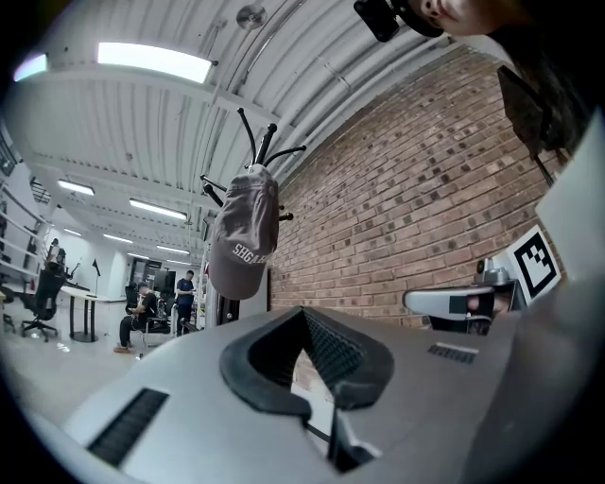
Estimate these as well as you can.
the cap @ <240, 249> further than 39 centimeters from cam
no
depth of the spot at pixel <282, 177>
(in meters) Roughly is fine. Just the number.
1.97
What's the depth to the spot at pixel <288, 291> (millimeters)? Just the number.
1248
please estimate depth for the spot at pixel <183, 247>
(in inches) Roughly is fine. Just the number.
130
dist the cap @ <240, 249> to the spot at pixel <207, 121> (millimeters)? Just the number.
2038
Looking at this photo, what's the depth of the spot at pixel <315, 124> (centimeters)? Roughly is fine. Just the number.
126
